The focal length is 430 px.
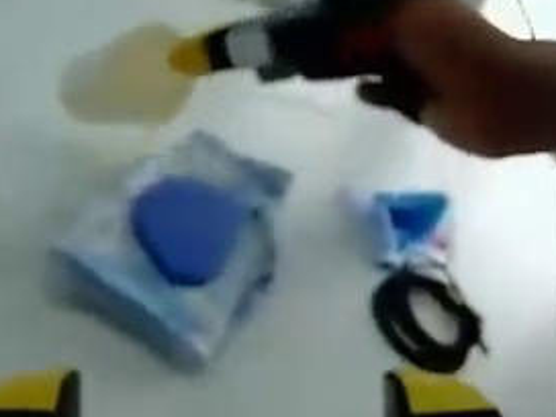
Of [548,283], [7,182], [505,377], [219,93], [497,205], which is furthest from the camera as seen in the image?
[497,205]

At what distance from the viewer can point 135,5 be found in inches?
26.08

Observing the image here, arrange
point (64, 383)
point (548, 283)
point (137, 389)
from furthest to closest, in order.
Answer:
point (548, 283) > point (137, 389) > point (64, 383)

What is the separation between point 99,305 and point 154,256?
0.049 metres

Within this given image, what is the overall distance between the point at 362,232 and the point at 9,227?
1.019 ft

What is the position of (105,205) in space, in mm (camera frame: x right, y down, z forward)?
(-111, -2, 264)

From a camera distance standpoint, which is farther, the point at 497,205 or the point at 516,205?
the point at 516,205

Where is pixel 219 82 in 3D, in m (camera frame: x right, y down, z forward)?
(-0.073, -0.162, 0.541)

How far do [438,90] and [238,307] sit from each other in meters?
0.173

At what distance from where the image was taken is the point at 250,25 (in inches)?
8.72

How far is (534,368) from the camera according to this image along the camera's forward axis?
0.374 m

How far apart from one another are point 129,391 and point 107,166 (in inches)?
7.20

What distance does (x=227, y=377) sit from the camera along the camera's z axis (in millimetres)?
229

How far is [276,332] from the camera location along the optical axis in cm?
27.1

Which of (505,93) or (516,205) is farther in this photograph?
(516,205)

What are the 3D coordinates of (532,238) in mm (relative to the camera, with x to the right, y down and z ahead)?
(458, 55, 680)

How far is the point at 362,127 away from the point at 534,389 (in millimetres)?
452

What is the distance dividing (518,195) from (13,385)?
3.185 ft

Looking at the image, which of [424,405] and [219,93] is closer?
[424,405]

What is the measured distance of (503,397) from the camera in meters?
0.319

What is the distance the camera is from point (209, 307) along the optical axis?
0.254 metres

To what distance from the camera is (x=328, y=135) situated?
1.854 ft

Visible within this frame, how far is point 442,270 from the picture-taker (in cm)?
43.0
